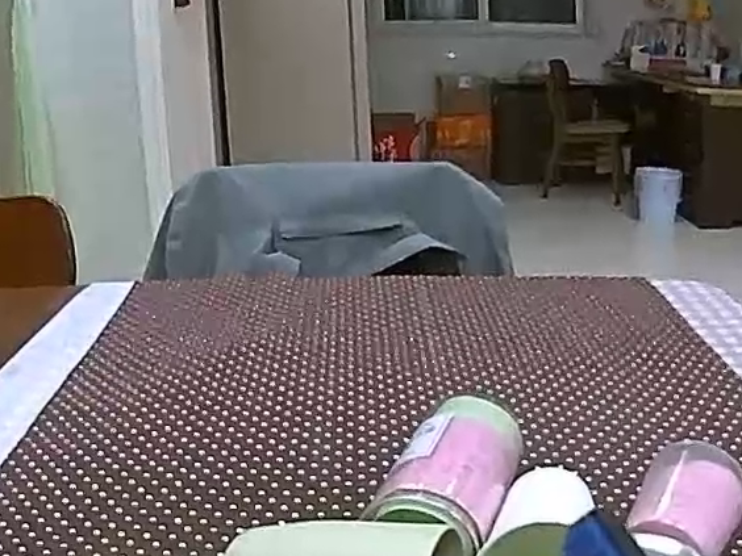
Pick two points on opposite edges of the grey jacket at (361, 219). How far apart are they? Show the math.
Actual size: about 49.0 cm
Opposite edges: (163, 222), (502, 218)
Apparent size = sqrt((502 - 163)^2 + (222 - 218)^2) = 339 px
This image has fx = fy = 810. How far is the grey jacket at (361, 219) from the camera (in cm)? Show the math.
Depth = focal length * actual size / apparent size = 810 * 49.0 / 339 = 117.1 cm
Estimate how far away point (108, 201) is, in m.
2.582
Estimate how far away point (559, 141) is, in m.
4.379
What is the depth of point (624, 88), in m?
4.520
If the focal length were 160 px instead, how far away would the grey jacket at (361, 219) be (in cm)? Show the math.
Depth = focal length * actual size / apparent size = 160 * 49.0 / 339 = 23.1 cm
